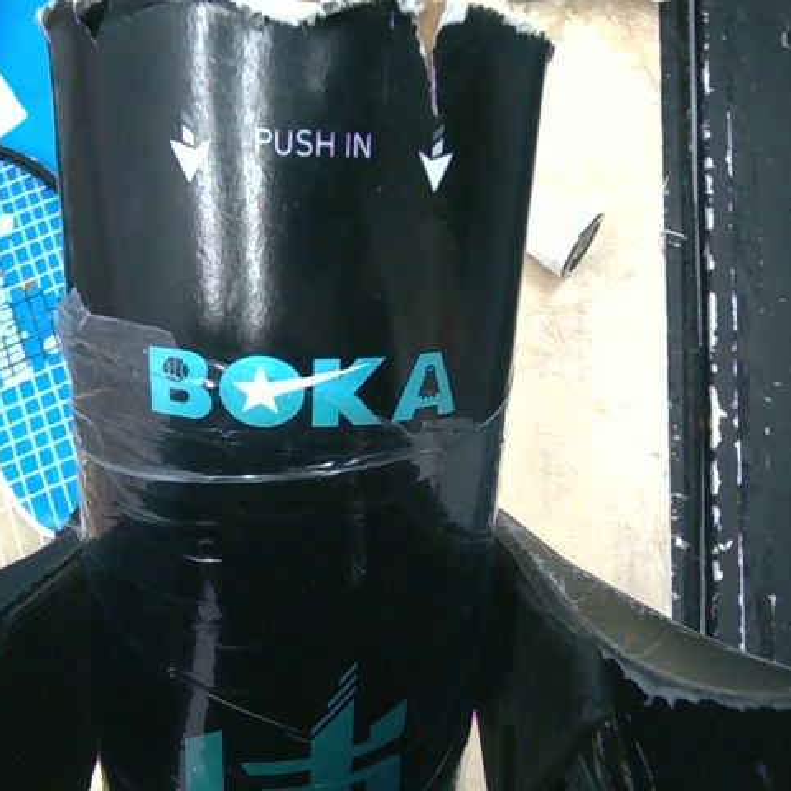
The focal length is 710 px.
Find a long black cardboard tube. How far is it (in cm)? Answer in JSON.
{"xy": [295, 180], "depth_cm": 6.9}
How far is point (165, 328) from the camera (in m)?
0.075
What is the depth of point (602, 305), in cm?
30.4
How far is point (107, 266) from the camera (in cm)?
7.6
